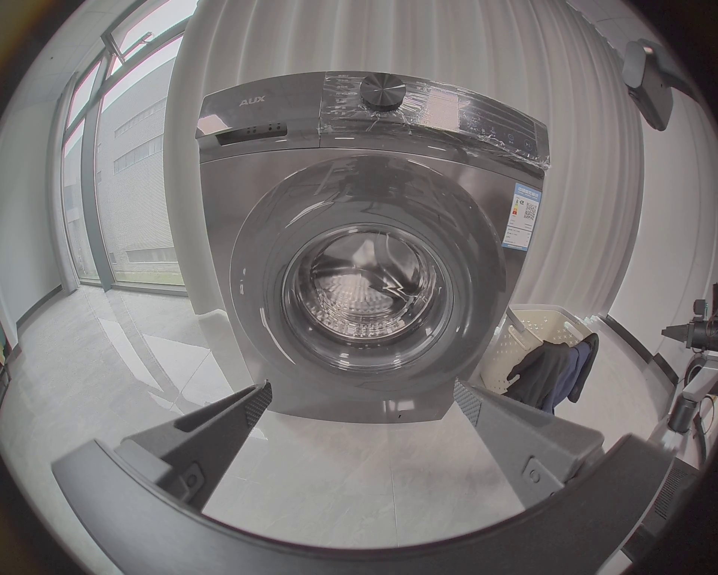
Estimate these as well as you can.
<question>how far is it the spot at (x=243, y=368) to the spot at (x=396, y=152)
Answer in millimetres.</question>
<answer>about 898 millimetres</answer>
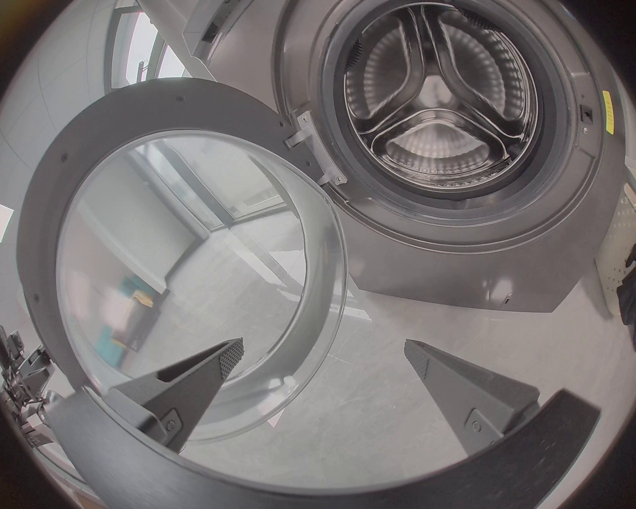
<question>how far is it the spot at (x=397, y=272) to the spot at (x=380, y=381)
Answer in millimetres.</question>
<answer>about 289 millimetres</answer>
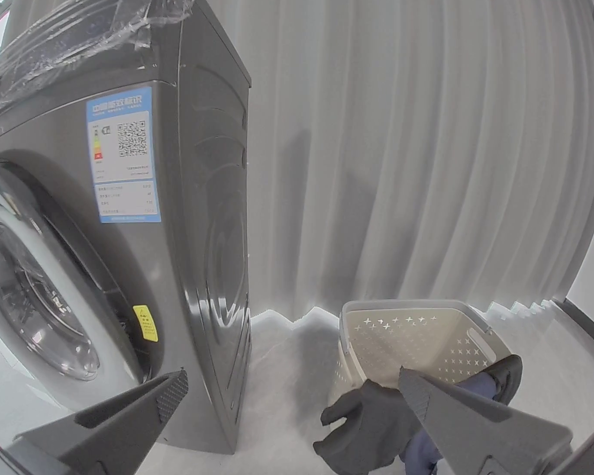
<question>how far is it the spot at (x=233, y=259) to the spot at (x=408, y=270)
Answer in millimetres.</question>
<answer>about 679 millimetres</answer>
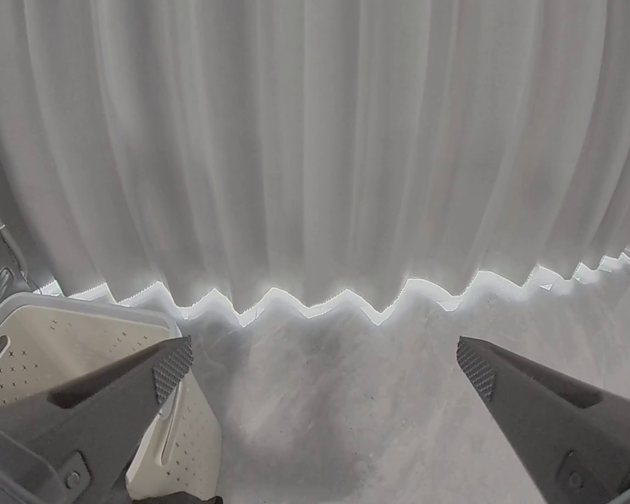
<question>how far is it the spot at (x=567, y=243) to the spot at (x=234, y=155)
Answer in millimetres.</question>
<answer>about 1027 millimetres</answer>
